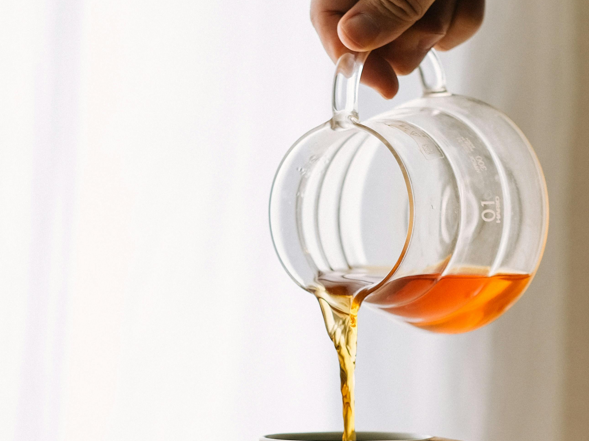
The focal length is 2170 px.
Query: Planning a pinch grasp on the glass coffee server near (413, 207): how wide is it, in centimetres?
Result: 12.5 cm
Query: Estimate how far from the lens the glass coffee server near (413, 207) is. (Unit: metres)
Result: 1.004 m
